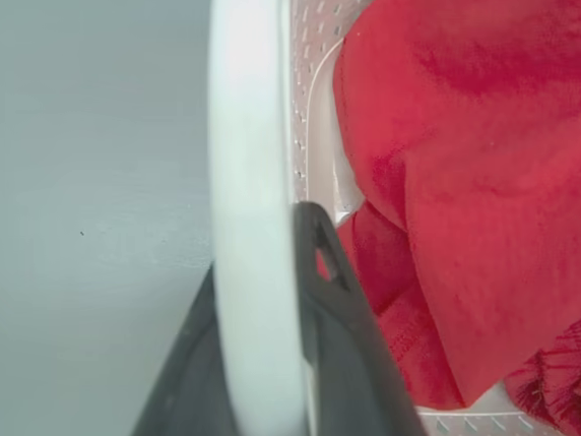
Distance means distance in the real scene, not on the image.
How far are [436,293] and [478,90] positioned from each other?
7.1 cm

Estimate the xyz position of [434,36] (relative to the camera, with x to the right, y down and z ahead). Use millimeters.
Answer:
(51, -64, 173)

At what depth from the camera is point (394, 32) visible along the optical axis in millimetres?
180

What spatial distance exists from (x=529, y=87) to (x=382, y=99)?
4.9cm

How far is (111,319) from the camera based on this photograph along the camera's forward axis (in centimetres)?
22.4

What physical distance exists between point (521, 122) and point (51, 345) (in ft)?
0.69

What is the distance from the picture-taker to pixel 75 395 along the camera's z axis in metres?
0.22

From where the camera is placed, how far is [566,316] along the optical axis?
0.15 metres

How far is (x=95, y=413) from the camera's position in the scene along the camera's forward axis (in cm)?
22.2

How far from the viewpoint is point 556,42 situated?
153 mm

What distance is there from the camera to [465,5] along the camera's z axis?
0.546ft

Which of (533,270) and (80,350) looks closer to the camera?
(533,270)

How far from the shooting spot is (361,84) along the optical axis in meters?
0.18

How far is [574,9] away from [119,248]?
0.646 feet

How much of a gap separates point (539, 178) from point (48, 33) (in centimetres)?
21.4

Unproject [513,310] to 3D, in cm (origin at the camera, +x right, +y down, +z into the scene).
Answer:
(6.9, 2.8, 15.4)

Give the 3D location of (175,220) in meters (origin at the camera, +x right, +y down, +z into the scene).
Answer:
(-0.053, 0.001, 0.227)

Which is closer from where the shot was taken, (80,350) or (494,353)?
(494,353)

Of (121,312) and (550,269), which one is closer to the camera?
(550,269)

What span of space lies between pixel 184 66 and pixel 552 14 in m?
0.15

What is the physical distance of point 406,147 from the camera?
0.18 metres
